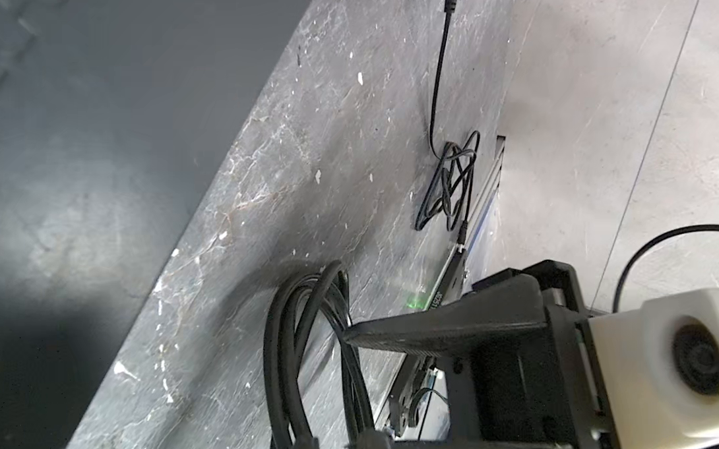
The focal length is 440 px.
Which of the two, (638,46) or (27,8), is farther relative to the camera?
(638,46)

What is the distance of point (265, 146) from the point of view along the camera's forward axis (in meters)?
0.155

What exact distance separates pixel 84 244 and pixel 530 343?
0.170 meters

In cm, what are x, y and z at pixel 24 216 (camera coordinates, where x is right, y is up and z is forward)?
(-5.2, 0.1, 6.6)

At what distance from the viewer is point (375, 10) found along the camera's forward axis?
0.206 m

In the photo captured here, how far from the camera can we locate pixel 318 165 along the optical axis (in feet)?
0.628

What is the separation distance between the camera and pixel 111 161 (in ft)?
0.251

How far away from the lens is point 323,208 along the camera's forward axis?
205 millimetres

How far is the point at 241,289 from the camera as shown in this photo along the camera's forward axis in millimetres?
162

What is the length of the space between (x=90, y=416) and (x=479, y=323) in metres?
0.136

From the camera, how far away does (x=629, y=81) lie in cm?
54.5

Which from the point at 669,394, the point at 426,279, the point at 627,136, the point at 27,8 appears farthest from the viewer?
the point at 627,136

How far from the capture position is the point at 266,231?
16.9cm

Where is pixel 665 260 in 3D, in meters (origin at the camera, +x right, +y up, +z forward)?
(0.432, -0.047, 0.654)

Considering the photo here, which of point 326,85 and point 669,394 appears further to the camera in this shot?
point 326,85

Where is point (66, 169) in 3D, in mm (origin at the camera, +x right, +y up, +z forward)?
(-48, 9, 70)

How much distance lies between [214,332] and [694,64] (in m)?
0.589

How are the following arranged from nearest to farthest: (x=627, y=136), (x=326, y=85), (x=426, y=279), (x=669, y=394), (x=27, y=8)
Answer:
(x=27, y=8), (x=669, y=394), (x=326, y=85), (x=426, y=279), (x=627, y=136)

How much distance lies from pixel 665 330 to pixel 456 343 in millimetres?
82

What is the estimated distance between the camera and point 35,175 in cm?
6.5

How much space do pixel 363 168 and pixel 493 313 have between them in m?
0.096

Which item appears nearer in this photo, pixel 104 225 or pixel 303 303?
pixel 104 225

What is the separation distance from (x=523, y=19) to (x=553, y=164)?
0.196 m
